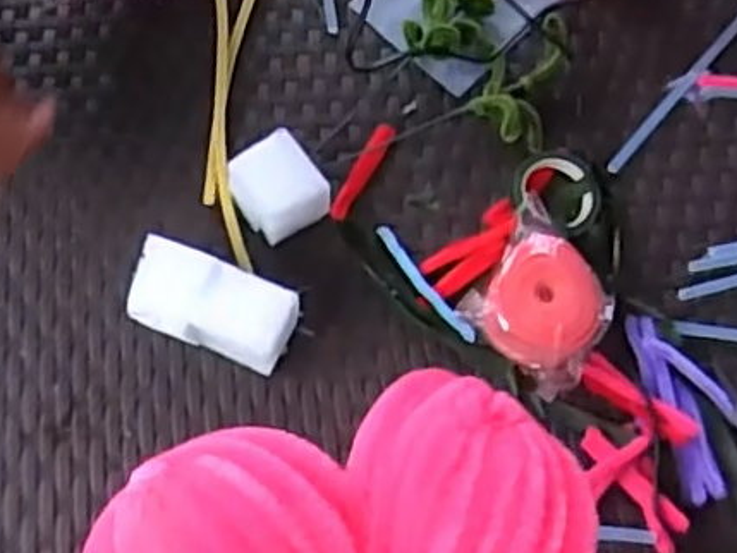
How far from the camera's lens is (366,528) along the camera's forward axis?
0.560 ft

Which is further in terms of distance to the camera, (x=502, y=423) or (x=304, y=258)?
(x=304, y=258)

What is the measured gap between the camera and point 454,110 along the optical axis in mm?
708

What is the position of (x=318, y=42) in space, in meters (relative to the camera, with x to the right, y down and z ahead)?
(-0.036, -0.170, 0.720)

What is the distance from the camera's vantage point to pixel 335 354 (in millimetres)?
653

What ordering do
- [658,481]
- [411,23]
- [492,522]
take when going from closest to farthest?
[492,522] < [658,481] < [411,23]

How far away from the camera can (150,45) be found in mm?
713

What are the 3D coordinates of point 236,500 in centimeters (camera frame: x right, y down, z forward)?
(-2.2, 3.6, 17.0)

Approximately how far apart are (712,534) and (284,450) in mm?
524

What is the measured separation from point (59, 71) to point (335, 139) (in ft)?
0.681

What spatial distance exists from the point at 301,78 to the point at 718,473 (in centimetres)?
37.2

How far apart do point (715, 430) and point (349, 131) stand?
0.299 m

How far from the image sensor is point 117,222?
671mm

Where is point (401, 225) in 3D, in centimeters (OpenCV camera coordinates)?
(2.1, -3.4, 68.0)

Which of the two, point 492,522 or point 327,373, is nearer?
point 492,522

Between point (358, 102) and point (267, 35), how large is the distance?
0.085m

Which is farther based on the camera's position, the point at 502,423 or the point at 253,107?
the point at 253,107

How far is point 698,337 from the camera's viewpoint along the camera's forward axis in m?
0.669

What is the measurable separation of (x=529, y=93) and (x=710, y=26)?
0.150m

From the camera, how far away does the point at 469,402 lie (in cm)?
18.1

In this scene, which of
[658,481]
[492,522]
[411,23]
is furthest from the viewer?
[411,23]

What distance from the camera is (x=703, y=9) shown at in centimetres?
75.5

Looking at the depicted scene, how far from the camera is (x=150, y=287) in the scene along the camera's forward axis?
60.4 centimetres
